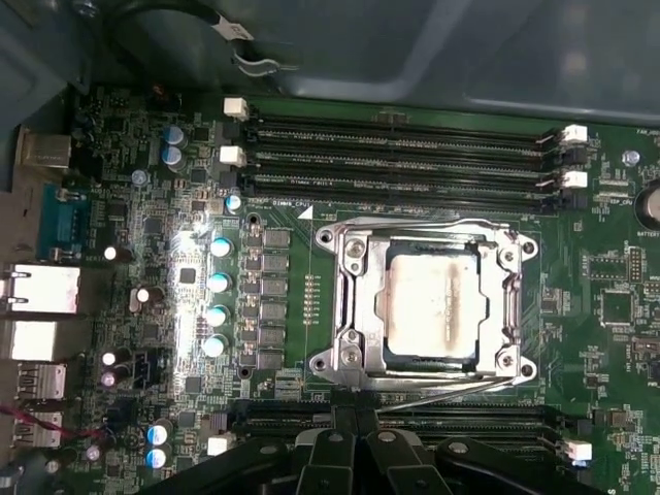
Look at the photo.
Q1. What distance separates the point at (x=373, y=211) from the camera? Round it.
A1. It's about 19 centimeters away.

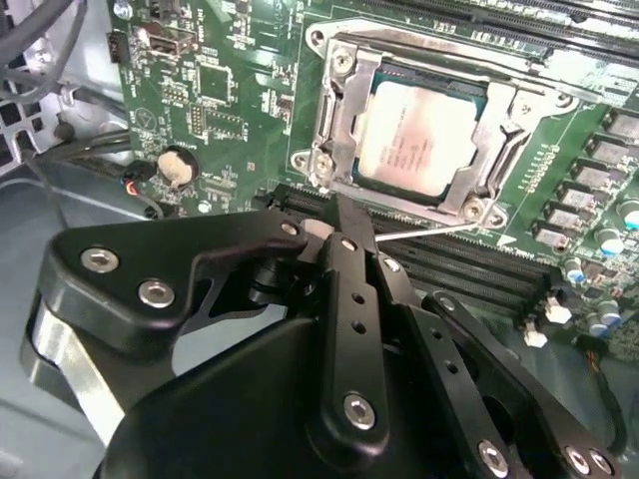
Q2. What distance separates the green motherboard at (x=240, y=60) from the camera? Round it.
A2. It's about 17 centimeters away.

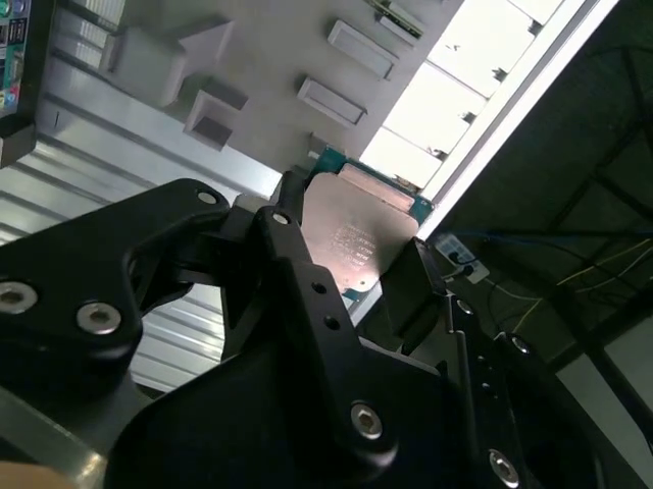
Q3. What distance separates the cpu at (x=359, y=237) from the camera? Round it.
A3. It's about 15 centimeters away.

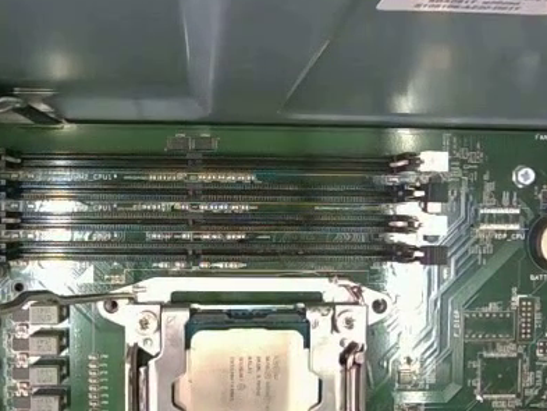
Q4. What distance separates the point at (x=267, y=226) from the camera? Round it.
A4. It's about 20 centimeters away.

